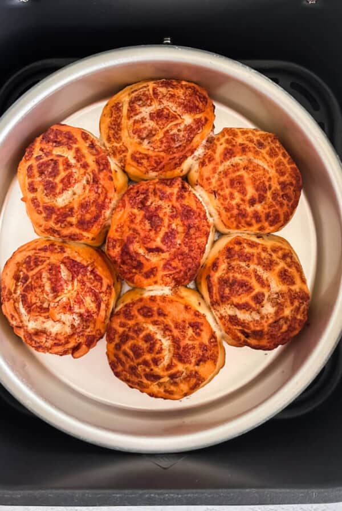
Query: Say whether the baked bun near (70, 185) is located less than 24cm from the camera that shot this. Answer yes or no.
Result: no
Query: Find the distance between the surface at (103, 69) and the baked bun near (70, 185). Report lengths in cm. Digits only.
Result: 7.2
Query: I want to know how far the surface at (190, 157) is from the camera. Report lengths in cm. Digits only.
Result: 43.1
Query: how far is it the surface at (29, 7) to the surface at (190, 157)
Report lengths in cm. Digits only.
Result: 13.8
